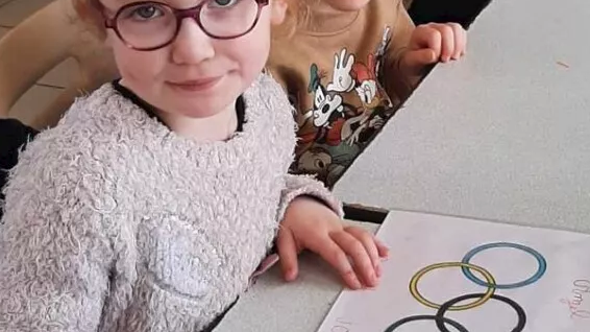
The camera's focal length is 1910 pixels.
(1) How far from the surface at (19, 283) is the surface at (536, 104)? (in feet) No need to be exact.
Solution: Approx. 2 ft.
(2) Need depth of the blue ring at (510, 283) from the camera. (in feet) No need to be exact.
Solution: Approx. 6 ft.
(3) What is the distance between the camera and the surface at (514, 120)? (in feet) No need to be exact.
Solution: Approx. 7 ft.
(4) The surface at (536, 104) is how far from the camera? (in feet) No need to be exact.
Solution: Approx. 7 ft.
